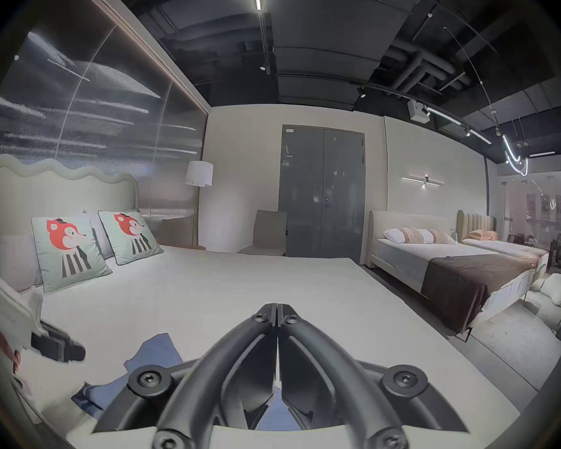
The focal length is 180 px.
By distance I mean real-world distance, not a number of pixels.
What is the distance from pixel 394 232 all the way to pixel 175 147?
11.043ft

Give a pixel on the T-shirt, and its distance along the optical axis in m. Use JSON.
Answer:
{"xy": [154, 356], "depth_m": 0.282}

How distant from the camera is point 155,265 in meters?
0.90

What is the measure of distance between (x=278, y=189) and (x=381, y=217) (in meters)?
1.74

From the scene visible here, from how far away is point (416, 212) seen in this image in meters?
2.79

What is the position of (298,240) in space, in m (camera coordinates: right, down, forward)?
(0.290, 0.264, 2.926)

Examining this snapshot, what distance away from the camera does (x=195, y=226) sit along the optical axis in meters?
2.83

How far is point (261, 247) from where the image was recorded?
6.619ft

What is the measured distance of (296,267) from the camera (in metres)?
1.11

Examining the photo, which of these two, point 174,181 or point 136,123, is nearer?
point 136,123

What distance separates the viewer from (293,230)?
2914 millimetres

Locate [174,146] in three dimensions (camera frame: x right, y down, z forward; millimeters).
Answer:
(-1434, -1057, 2074)

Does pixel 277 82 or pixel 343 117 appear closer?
pixel 277 82

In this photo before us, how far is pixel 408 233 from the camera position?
2.30m

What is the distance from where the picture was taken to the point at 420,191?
2764mm

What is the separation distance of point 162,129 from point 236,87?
6.023ft

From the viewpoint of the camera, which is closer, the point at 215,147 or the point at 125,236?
the point at 125,236

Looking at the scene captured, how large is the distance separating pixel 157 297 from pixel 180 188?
2.18 metres
